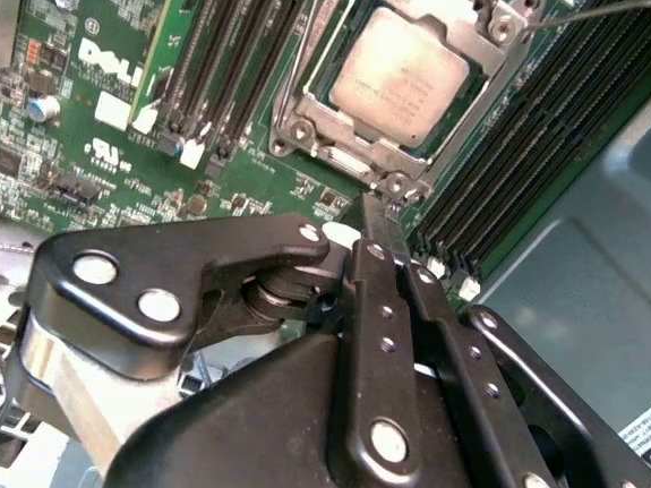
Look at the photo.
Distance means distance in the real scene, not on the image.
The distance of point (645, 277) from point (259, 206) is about 15.3 centimetres.
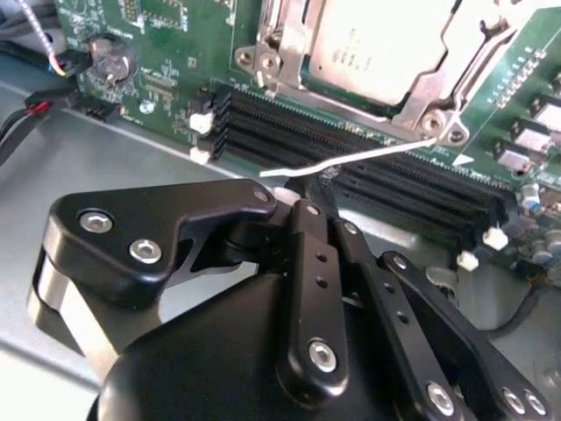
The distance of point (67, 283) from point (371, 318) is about 6.9 centimetres.
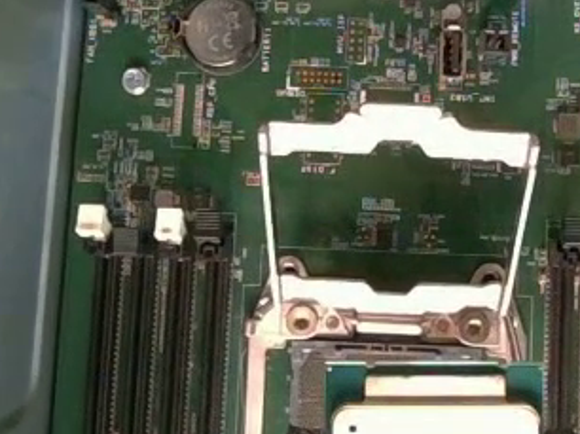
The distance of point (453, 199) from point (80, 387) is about 11.5 centimetres.
